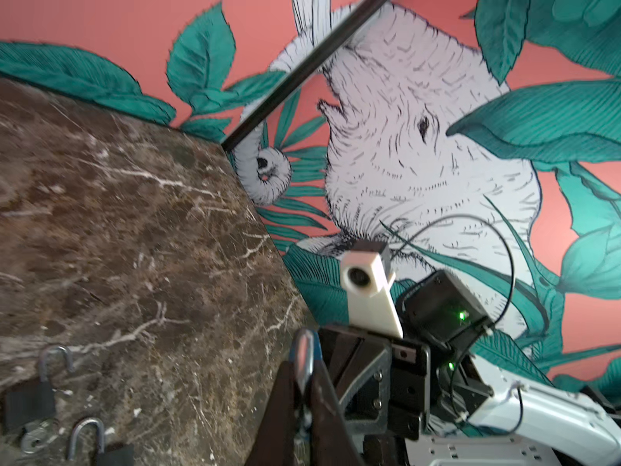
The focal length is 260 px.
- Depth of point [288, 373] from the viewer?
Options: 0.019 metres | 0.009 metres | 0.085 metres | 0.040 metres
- 0.085 metres
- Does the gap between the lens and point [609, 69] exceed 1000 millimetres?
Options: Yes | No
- No
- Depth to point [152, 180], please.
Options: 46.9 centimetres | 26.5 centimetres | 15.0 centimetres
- 46.9 centimetres
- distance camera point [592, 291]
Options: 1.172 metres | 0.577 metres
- 0.577 metres
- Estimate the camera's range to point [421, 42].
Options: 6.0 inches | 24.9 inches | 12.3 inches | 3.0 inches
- 24.9 inches
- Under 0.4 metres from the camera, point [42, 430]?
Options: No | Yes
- Yes
